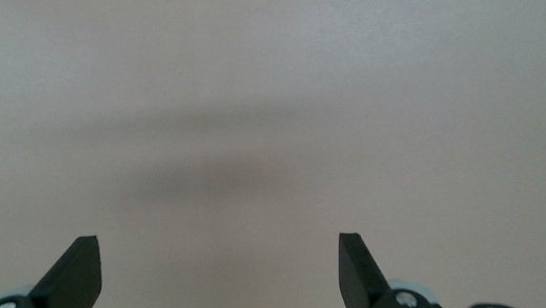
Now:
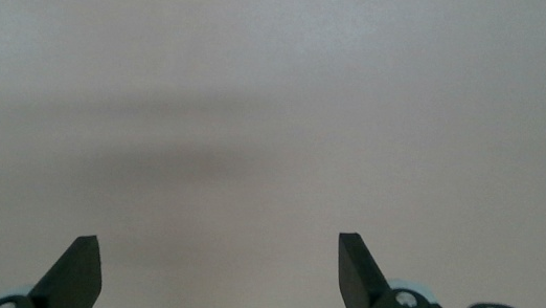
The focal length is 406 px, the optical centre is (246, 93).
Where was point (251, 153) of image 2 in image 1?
[300, 185]
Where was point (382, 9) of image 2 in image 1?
[435, 16]
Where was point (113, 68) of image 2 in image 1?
[147, 103]
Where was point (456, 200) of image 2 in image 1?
[544, 228]
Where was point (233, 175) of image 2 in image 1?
[282, 210]
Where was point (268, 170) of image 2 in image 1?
[320, 202]
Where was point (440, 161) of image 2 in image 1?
[520, 183]
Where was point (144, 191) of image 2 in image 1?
[189, 231]
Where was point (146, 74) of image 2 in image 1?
[182, 107]
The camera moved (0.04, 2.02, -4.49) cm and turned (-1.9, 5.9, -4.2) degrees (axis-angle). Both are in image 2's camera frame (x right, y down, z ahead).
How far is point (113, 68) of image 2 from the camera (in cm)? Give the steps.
Match in image 1: (147, 103)
Lens distortion: small
Without the rotation = (147, 103) rotated by (1.9, -5.9, 4.2) degrees = (101, 81)
Parallax in y = 81 - 68 = 13 px
Pixels from centre = 81 - 93 = -12 px
Depth = (focal length · move down - pixels from centre · move ahead) / parallax = (406 · 2.02 - (-12) · (-4.49)) / 13 = (820.12 - 53.88) / 13 = 766.24 / 13 = 58.9 cm
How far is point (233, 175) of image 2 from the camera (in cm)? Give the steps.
Match in image 1: (282, 210)
Lens distortion: small
Without the rotation = (282, 210) rotated by (1.9, -5.9, 4.2) degrees = (232, 196)
Parallax in y = 196 - 175 = 21 px
Pixels from centre = 196 - 93 = 103 px
Depth = (focal length · move down - pixels from centre · move ahead) / parallax = (406 · 2.02 - 103 · (-4.49)) / 21 = (820.12 - (-462.47)) / 21 = 1282.59 / 21 = 61.1 cm
